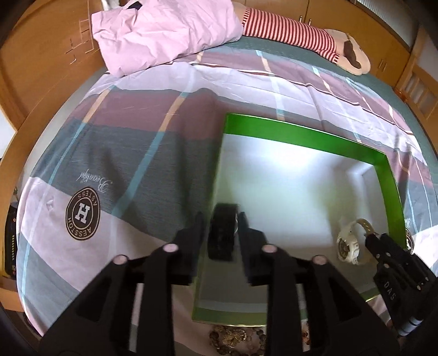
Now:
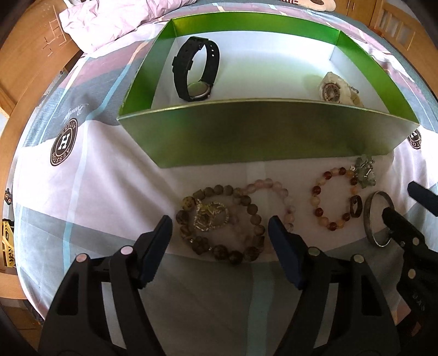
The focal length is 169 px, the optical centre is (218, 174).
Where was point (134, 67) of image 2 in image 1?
[168, 146]
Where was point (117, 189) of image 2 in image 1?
hidden
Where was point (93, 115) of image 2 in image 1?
[121, 210]
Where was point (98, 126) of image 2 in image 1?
[129, 230]
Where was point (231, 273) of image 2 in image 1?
out of view
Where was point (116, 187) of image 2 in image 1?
hidden
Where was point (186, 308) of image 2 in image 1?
out of view
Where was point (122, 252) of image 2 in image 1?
on the gripper
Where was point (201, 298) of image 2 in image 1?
out of view
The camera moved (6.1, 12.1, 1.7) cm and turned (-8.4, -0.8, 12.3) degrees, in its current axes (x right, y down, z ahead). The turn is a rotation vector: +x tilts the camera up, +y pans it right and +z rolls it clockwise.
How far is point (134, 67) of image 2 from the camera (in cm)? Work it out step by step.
Same point in image 1: (168, 146)
Lens distortion: too large to triangulate
Estimated depth ≈ 22.2 cm
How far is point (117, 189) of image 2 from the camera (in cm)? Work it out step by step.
Same point in image 1: hidden, so can't triangulate
Estimated depth ≈ 13.8 cm
